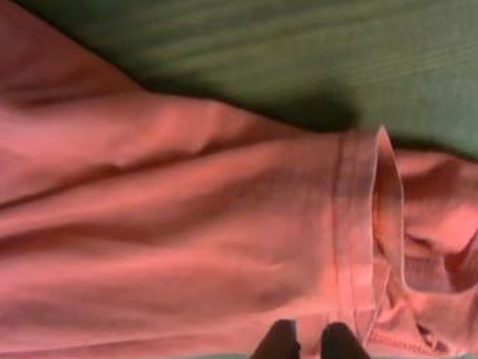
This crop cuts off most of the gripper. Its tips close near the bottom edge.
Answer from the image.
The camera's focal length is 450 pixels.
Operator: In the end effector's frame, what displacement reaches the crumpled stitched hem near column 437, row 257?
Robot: right by 2.4 inches, then down by 2.1 inches, then forward by 4.4 inches
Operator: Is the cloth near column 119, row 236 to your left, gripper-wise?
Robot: yep
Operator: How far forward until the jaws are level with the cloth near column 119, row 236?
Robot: approx. 4.9 inches
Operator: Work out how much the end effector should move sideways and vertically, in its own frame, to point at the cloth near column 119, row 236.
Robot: left by 3.8 inches, then down by 2.0 inches
